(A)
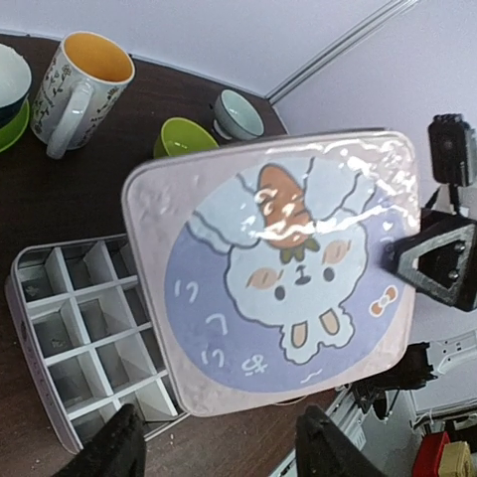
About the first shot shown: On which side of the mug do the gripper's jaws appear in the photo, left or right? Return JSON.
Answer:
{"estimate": "right"}
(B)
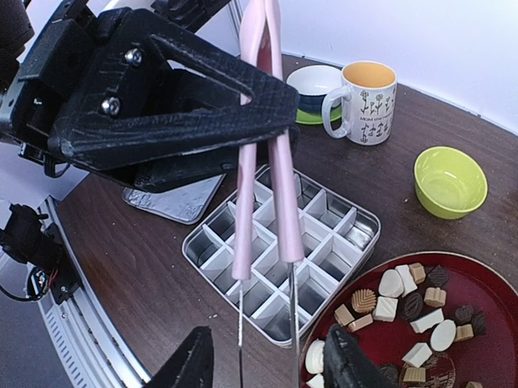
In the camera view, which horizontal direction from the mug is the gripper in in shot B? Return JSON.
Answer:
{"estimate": "left"}
